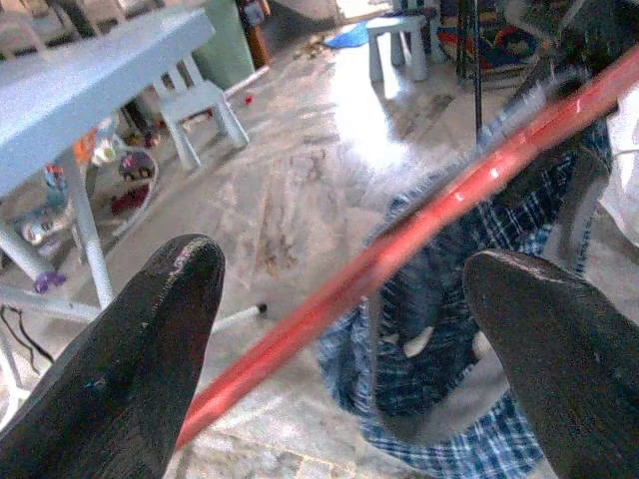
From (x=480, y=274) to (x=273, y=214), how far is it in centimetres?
141.4

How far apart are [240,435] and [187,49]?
0.79 m

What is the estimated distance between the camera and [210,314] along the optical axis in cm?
9.4

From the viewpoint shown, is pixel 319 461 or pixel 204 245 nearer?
pixel 204 245

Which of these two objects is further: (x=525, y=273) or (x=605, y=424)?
(x=525, y=273)

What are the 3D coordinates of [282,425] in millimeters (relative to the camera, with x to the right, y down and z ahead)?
(-89, 411, 892)

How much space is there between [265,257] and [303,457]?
2.098 feet

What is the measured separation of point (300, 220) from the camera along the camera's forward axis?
56.26 inches

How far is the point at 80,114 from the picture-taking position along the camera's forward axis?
501 mm

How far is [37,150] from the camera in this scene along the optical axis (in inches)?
17.85

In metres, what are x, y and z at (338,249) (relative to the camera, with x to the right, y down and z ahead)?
(0.052, 0.032, 1.266)

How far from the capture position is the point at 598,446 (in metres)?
0.06

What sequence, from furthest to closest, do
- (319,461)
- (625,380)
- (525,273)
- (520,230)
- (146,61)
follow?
(319,461), (146,61), (520,230), (525,273), (625,380)

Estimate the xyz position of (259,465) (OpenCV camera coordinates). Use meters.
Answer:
(-0.132, 0.472, 0.843)

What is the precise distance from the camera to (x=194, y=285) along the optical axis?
82mm

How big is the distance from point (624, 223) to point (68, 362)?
1.20 m

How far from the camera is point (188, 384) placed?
81 millimetres

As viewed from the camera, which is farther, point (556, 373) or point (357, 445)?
point (357, 445)

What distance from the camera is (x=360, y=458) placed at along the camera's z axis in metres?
0.81

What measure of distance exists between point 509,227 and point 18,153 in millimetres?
500

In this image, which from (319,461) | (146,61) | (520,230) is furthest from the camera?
(319,461)

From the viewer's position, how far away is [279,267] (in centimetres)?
126.6

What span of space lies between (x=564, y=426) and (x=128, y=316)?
0.08 metres
